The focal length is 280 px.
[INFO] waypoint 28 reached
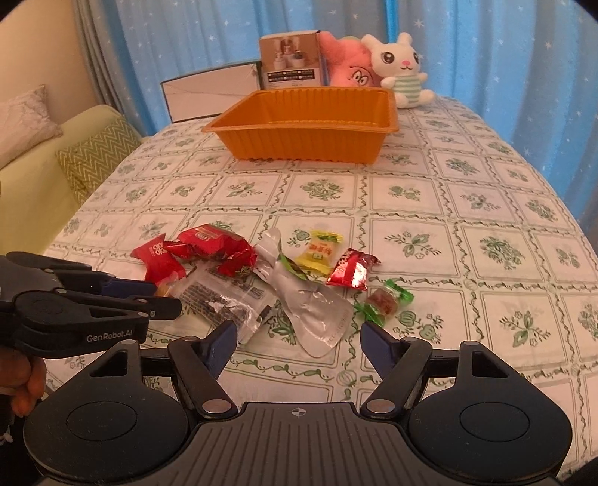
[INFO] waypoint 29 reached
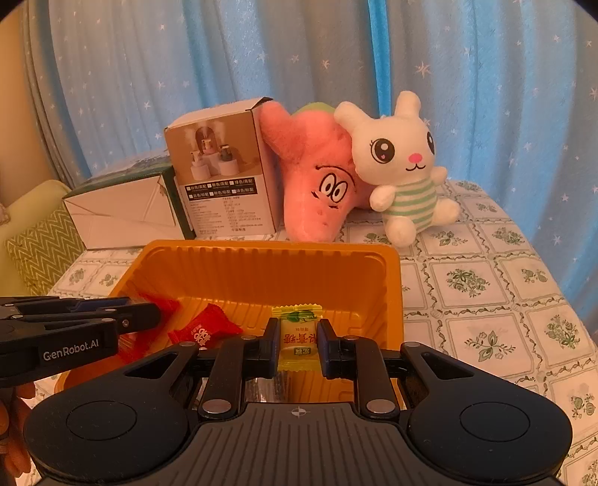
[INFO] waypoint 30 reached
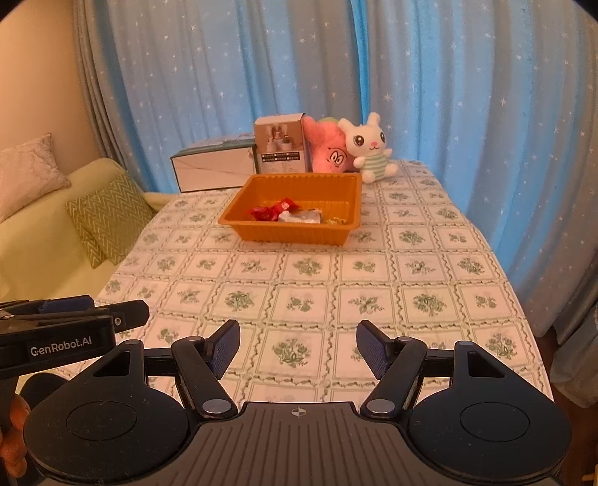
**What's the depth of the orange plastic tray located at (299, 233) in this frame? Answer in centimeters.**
52.6 centimeters.

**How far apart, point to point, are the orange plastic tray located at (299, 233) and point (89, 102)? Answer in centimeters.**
170.2 centimeters.

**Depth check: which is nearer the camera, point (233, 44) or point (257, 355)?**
Point (257, 355).

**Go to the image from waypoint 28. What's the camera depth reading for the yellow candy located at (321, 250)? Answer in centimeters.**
24.6 centimeters.

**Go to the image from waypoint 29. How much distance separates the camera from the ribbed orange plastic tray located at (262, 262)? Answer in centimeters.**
26.3 centimeters.

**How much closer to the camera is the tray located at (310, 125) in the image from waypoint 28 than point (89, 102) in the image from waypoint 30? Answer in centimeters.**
84.2 centimeters.

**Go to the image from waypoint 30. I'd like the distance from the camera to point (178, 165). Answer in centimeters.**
77.9 centimeters.

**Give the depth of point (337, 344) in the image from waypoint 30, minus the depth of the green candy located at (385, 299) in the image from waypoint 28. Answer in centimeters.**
16.7 centimeters.

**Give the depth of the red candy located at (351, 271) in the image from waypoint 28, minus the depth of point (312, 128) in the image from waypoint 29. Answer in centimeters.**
-11.8 centimeters.

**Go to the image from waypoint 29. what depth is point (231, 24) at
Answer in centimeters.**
44.7 centimeters.

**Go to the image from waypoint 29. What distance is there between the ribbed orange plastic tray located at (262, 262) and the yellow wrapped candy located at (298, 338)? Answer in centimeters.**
13.5 centimeters.

